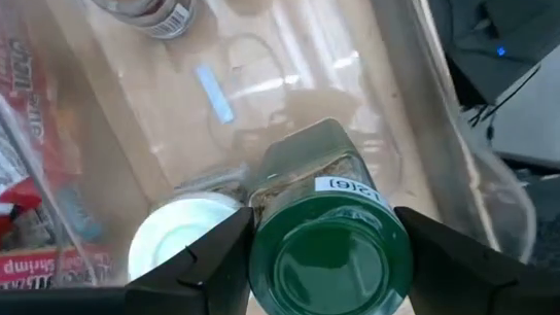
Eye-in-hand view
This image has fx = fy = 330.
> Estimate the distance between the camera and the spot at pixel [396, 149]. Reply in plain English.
The distance from the camera to the spot at pixel [396, 149] is 0.209 m.
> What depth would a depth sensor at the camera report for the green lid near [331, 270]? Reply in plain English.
The camera is separated from the green lid near [331, 270] by 0.083 m.
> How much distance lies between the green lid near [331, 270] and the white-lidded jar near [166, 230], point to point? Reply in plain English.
A straight line from the green lid near [331, 270] to the white-lidded jar near [166, 230] would be 0.063 m long.
